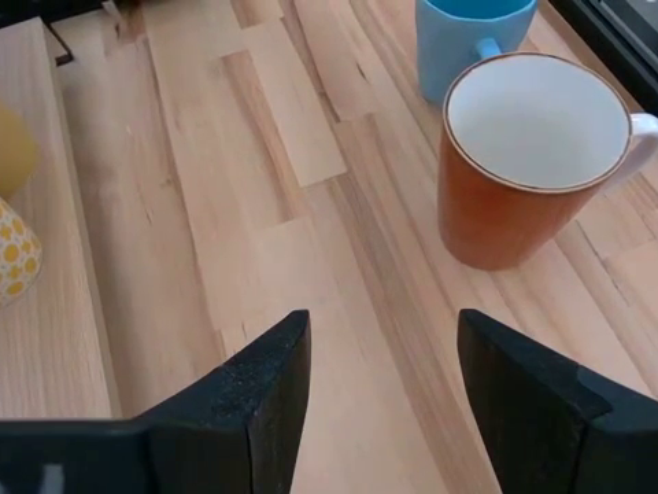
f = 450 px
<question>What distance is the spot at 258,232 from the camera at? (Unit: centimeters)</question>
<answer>About 35.2 cm from the camera.</answer>
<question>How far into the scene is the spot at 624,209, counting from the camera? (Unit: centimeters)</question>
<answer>32.5 cm, roughly.</answer>
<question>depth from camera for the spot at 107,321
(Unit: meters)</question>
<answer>Estimated at 0.333 m.</answer>
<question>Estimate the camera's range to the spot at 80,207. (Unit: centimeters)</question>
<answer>I'd say 33.8 cm.</answer>
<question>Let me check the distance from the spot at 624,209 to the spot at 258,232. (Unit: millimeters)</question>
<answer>roughly 281 mm</answer>
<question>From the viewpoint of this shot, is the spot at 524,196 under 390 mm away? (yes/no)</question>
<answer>yes</answer>
